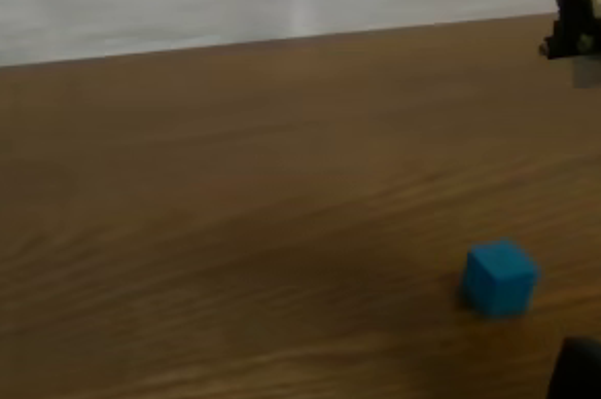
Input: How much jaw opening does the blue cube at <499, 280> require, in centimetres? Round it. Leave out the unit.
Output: 4
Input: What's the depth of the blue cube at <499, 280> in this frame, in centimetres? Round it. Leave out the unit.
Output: 34
